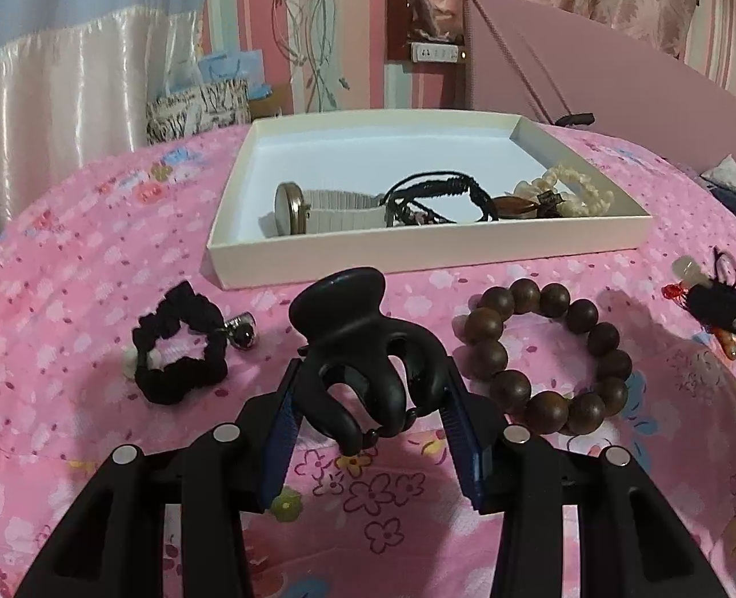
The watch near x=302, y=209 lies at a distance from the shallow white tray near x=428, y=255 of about 79 mm.
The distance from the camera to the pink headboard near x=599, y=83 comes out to 858 mm.
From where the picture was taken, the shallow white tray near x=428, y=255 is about 206 mm away.
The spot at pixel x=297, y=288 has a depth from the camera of 202 mm.
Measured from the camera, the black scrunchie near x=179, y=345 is 170 mm away.
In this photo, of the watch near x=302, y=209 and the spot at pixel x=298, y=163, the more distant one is the spot at pixel x=298, y=163.
